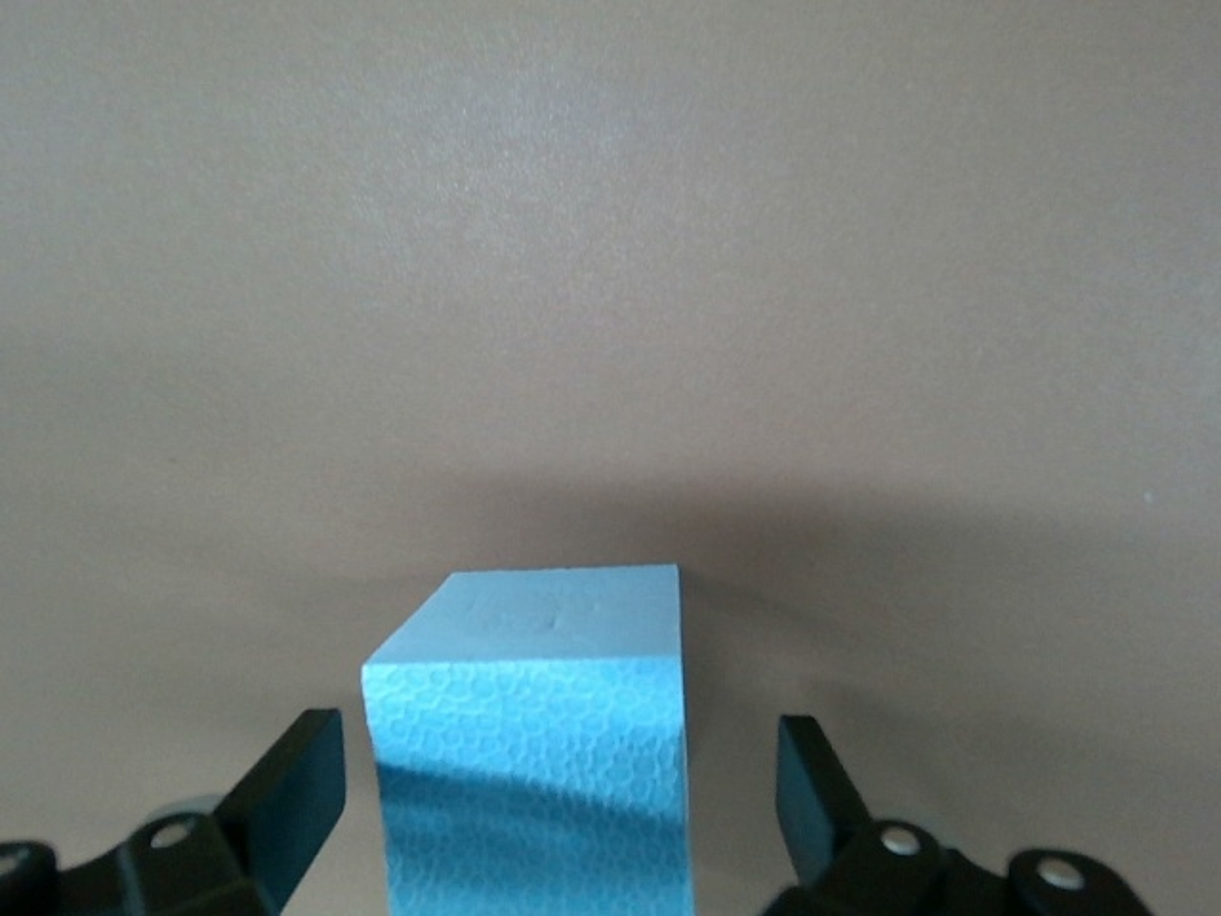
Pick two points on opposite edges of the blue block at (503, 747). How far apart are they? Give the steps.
Real size ≈ 5.5 cm
Opposite edges: (376, 753), (684, 739)
Apparent size = √((684 - 376)² + (753 - 739)²) = 308 px
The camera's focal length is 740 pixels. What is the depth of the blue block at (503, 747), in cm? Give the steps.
Depth = focal length × real size / apparent size = 740 × 5.5 / 308 = 13.2 cm
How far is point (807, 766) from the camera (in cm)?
12.6
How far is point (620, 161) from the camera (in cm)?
17.7
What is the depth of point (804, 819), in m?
0.126
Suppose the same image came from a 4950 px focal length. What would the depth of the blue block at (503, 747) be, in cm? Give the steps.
Depth = focal length × real size / apparent size = 4950 × 5.5 / 308 = 88.4 cm
